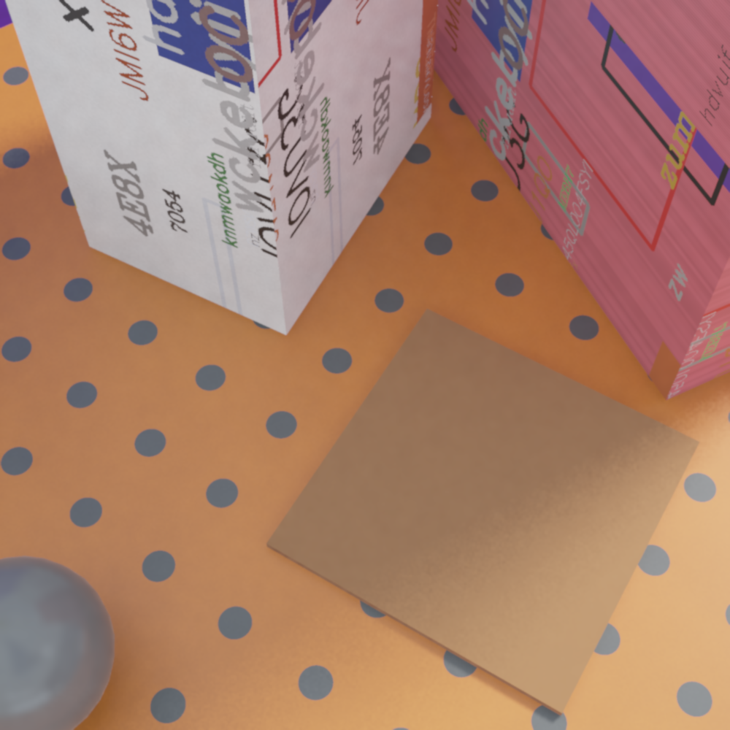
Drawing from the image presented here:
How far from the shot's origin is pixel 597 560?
298 mm

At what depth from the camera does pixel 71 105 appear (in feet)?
0.96

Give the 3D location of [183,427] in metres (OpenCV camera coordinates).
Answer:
(-0.049, 0.017, 0.320)

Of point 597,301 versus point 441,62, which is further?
point 441,62

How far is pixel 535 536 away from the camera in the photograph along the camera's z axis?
0.989 feet

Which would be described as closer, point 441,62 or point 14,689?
point 14,689

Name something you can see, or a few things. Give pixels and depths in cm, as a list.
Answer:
- tile [488, 506]: 30.6 cm

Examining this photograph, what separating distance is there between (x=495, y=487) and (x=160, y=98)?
129mm

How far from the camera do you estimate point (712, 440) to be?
31.8 cm

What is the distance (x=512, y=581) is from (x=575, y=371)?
0.07 m

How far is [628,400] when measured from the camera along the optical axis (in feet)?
1.06

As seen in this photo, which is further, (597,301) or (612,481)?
(597,301)

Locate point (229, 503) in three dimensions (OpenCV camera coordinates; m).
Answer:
(-0.036, 0.036, 0.309)

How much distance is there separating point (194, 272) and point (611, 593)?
0.14m

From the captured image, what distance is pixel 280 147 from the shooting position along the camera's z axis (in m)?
0.28

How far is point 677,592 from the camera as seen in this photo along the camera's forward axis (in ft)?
0.97

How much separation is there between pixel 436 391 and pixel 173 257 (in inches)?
3.26

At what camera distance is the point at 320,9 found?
263 millimetres
